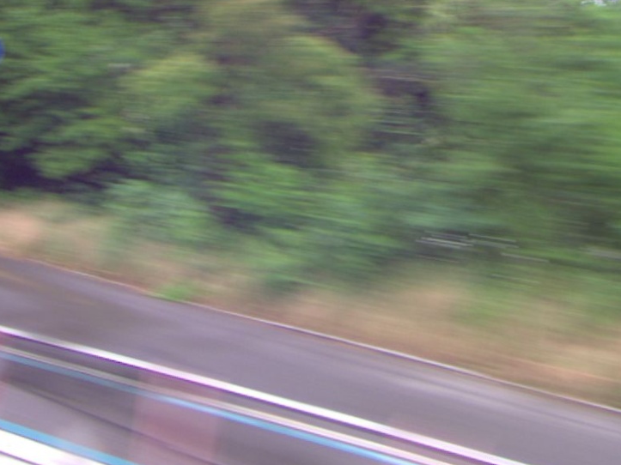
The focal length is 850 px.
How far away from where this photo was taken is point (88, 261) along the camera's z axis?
10.1 metres

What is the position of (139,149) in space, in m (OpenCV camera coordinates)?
(-2.45, -1.14, 11.92)

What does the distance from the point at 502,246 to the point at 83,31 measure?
6.16 meters

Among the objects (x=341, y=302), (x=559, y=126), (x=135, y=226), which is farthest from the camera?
(x=135, y=226)

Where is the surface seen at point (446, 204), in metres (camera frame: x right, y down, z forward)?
(1.45, -0.29, 9.33)

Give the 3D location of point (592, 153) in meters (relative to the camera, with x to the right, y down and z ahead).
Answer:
(2.40, -0.66, 7.51)

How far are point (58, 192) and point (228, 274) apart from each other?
15.4ft

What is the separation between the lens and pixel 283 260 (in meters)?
8.59

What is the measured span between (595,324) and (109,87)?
7565 millimetres

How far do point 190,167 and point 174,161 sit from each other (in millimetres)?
1110

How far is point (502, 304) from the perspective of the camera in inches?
310

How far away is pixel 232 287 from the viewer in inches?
361

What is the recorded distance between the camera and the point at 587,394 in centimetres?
700

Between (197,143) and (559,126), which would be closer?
(559,126)

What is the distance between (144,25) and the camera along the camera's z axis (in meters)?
13.4

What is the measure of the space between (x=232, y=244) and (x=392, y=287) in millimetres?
2480

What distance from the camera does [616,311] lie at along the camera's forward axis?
7473 mm

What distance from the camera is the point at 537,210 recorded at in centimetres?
804

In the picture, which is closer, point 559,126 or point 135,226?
point 559,126

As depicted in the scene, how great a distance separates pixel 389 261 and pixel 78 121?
5.25m

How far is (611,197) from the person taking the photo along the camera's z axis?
29.7 ft

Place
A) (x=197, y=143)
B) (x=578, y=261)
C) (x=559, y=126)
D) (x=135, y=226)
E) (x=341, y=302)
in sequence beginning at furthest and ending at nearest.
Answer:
1. (x=197, y=143)
2. (x=135, y=226)
3. (x=341, y=302)
4. (x=578, y=261)
5. (x=559, y=126)

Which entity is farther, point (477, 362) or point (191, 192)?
point (191, 192)
